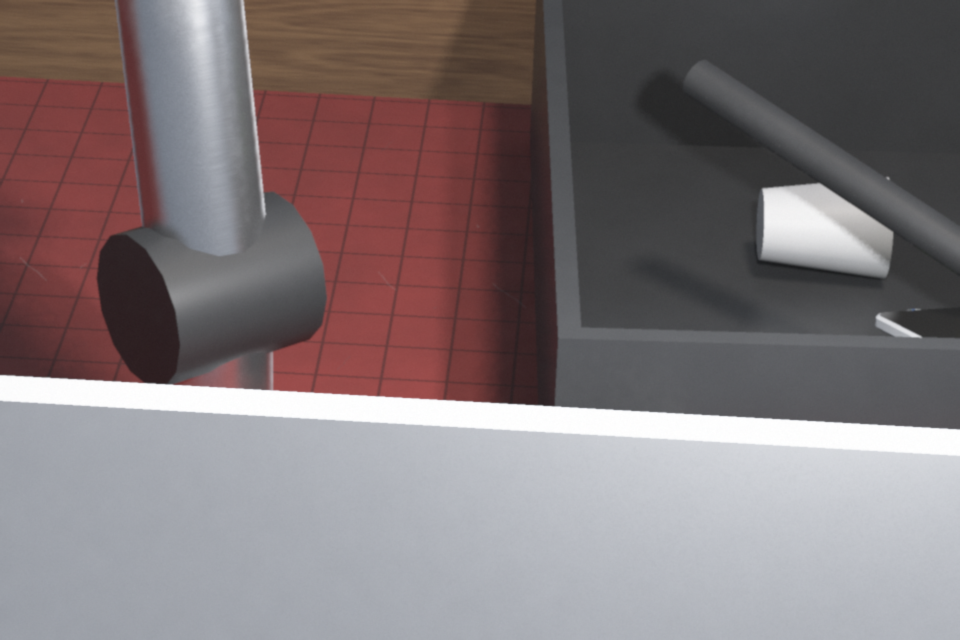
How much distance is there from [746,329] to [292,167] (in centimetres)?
37.7

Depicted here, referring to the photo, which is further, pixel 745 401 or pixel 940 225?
pixel 940 225

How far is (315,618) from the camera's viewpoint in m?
1.284

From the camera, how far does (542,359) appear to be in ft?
5.739

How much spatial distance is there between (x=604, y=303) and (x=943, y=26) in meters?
0.358

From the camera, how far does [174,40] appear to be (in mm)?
1530

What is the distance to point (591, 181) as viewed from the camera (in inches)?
81.46

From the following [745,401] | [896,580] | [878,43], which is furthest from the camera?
[878,43]

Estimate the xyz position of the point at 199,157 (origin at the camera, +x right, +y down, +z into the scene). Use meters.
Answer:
(-0.148, -0.086, 1.553)

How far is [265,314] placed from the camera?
5.209 feet

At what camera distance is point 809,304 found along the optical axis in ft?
6.301

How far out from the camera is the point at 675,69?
6.878ft

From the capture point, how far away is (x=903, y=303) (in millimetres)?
1926

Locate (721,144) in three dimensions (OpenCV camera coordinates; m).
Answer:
(0.175, -0.127, 2.125)

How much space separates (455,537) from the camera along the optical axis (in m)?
1.259

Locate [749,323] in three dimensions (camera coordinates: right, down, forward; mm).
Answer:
(174, 2, 1895)

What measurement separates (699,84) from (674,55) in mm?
282

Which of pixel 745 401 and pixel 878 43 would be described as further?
pixel 878 43

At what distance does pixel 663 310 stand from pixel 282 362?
25.5cm

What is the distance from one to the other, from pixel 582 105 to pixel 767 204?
0.761 feet

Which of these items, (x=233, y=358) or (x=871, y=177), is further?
(x=871, y=177)

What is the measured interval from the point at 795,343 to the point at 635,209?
51.2 cm

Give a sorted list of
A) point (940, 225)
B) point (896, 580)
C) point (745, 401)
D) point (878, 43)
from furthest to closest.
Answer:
point (878, 43), point (940, 225), point (745, 401), point (896, 580)
